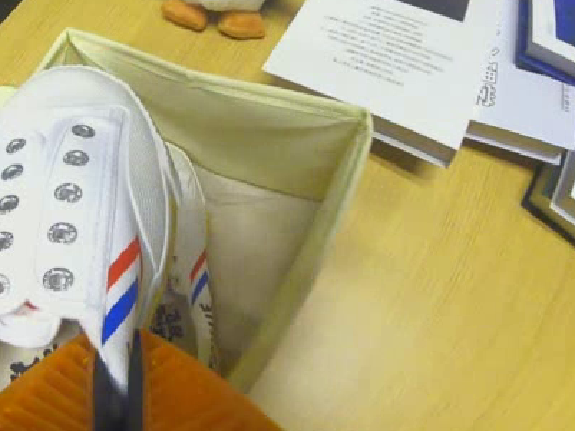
Question: Distance of the surface at 164,12 from camera < 10 in? Yes or no?
Answer: No

Question: How far away does the surface at 443,231 sit from the point where this was shot, in inches?
Answer: 15.7 in

Question: If I'm looking through this camera, how far away is the surface at 310,320, in inches?
Answer: 14.9 in

Question: Guess how far the surface at 311,105 is from the lens. I need it in inches.
Answer: 9.3 in

Question: Estimate the distance between the camera and the surface at 258,321. I need it in inches.
Answer: 14.5 in

